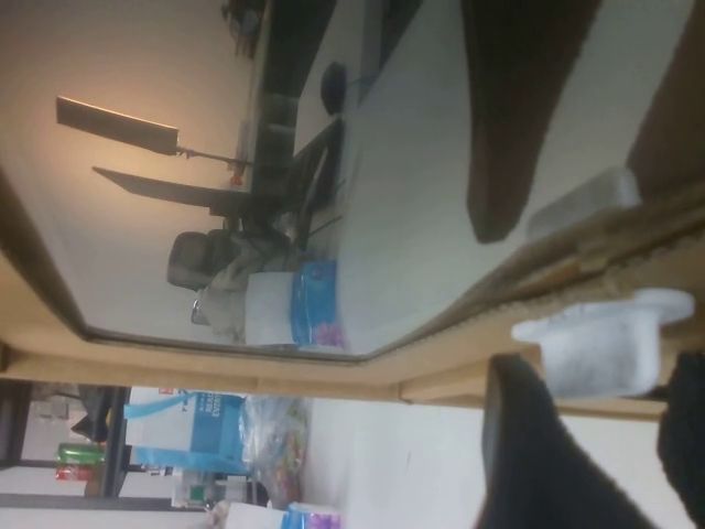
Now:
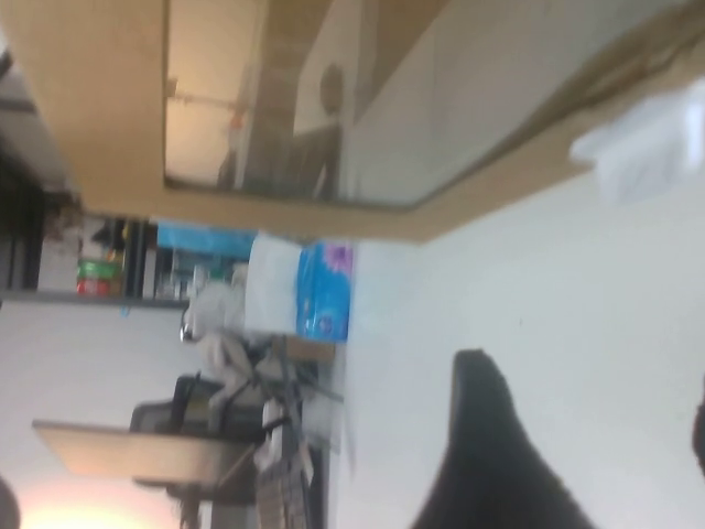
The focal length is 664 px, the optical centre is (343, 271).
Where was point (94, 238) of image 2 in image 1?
[75, 428]
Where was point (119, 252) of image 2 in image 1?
[101, 442]
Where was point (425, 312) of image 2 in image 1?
out of view
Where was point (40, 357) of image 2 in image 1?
out of view
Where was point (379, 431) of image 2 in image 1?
out of view
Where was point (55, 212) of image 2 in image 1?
hidden
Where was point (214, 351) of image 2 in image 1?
out of view
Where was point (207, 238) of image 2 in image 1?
[188, 456]
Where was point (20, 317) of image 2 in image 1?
out of view
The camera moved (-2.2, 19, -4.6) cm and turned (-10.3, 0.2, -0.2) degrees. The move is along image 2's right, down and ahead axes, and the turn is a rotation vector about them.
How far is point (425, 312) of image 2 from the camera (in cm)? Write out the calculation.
In image 1: out of view, so can't triangulate
Depth by eye: about 69.0 cm
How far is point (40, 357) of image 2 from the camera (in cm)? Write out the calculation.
In image 1: out of view, so can't triangulate
Depth by eye: about 282.9 cm
